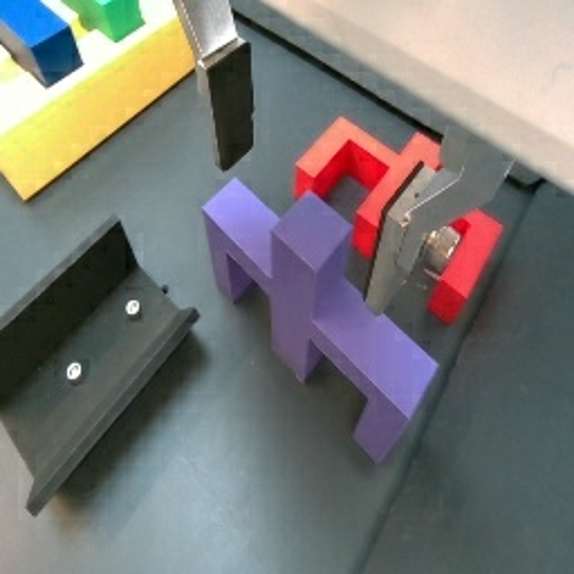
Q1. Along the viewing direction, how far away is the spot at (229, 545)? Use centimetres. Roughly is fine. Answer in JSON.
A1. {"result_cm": 21}

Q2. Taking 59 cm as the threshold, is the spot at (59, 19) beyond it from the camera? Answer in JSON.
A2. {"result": false}

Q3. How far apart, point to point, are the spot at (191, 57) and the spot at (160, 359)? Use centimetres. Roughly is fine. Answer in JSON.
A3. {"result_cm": 29}

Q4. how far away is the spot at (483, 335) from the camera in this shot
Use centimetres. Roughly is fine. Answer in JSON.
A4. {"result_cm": 25}

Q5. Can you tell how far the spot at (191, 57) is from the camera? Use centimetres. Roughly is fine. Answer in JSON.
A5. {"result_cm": 40}

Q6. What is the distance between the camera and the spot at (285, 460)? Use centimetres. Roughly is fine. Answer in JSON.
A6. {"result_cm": 23}

